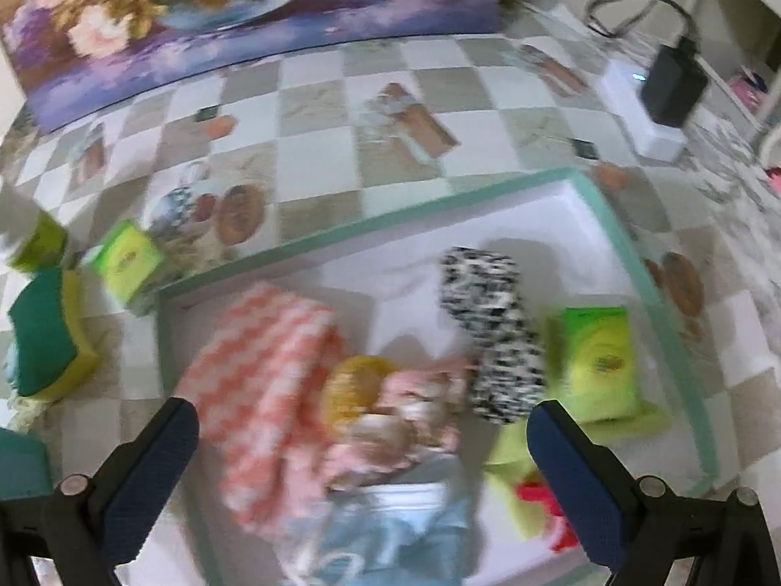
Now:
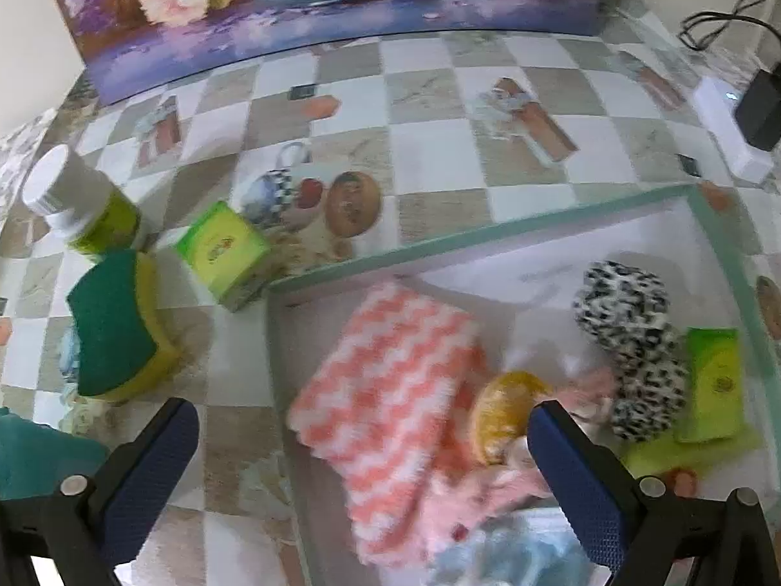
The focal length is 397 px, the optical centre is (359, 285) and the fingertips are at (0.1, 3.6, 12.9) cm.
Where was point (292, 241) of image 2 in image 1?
[189, 251]
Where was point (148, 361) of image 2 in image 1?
[70, 363]
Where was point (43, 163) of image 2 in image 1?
out of view
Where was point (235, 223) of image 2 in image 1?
[137, 238]
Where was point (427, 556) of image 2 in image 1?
[284, 526]
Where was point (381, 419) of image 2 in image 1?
[245, 401]
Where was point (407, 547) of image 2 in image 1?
[276, 520]
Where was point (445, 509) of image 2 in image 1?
[300, 483]
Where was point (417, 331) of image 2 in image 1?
[278, 323]
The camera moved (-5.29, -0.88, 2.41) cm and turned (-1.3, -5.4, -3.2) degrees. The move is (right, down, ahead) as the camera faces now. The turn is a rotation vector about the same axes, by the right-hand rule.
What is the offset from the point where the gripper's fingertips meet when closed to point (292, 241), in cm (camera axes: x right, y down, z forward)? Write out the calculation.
In image 1: (189, 251)
Lens distortion: too large to triangulate
Depth ≈ 25.6 cm
Right of the camera = (x - centre x) * depth / focal length = (292 - 359) * 25.6 / 397 = -4.3 cm
Down from the camera = (y - centre y) * depth / focal length = (241 - 285) * 25.6 / 397 = -2.8 cm
From the fingertips = (right, down, depth) - fingertips = (-4.3, -2.8, 25.6) - (0.1, 3.6, 12.9) = (-4.4, -6.4, 12.7) cm
Is that point where the fingertips would close? no
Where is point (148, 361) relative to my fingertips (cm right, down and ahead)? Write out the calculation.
In image 1: (70, 363)
Lens distortion: too large to triangulate
Depth ≈ 21.0 cm
Right of the camera ≈ -12.6 cm
Down from the camera ≈ 4.6 cm
From the fingertips = (right, down, depth) - fingertips = (-12.6, 4.6, 21.0) - (0.1, 3.6, 12.9) = (-12.7, 1.0, 8.1) cm
Is that point where the fingertips would close? no
